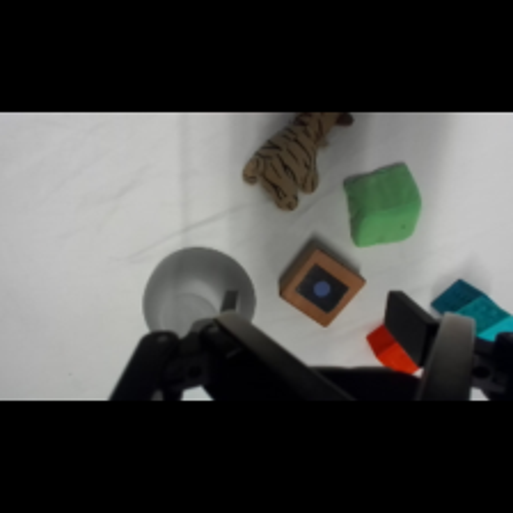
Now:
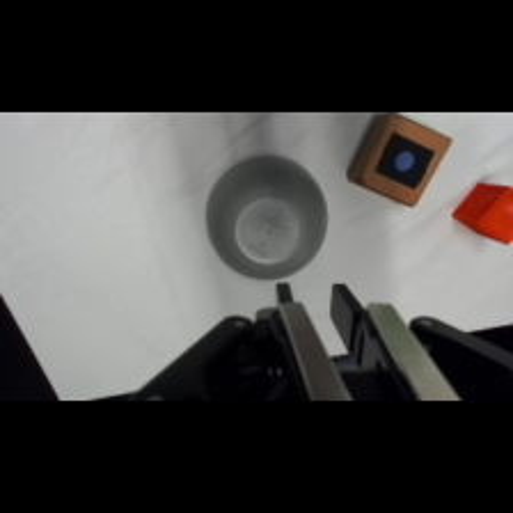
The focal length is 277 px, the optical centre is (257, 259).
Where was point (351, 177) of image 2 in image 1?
[279, 287]
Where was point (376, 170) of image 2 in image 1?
[296, 290]
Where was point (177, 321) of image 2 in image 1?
[104, 366]
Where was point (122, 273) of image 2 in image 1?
[65, 313]
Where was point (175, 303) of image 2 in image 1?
[106, 350]
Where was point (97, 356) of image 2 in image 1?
[24, 378]
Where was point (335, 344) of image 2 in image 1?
hidden
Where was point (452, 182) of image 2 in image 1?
[369, 310]
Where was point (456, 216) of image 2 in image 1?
[368, 340]
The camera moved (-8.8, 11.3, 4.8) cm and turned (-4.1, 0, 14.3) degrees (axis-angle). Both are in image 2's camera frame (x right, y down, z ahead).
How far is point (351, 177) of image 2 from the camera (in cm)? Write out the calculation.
Match in image 1: (279, 287)
Lens distortion: small
Without the rotation = (279, 287) rotated by (4.1, 0, -14.3) degrees = (283, 261)
Disparity in y = 261 - 177 = 84 px
Pixels from centre = 261 - 259 = 2 px
Depth = (focal length * move down - pixels from centre * move ahead) / disparity = (277 * 11.3 - 2 * 4.8) / 84 = (3130.1 - 9.6) / 84 = 3120.5 / 84 = 37.1 cm
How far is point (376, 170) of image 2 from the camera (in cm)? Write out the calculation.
Match in image 1: (296, 290)
Lens distortion: small
Without the rotation = (296, 290) rotated by (4.1, 0, -14.3) degrees = (300, 260)
Disparity in y = 260 - 170 = 90 px
Pixels from centre = 260 - 259 = 1 px
Depth = (focal length * move down - pixels from centre * move ahead) / disparity = (277 * 11.3 - 1 * 4.8) / 90 = (3130.1 - 4.8) / 90 = 3125.3 / 90 = 34.7 cm
